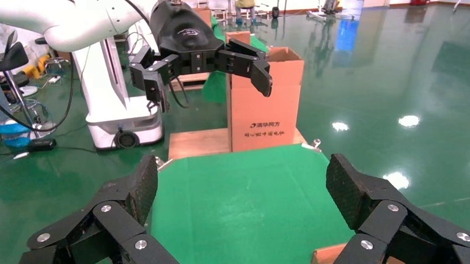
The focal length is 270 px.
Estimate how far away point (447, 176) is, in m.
1.64
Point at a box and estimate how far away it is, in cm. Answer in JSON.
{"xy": [261, 115], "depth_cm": 149.8}
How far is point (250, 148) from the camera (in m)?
1.61
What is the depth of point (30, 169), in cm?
195.7
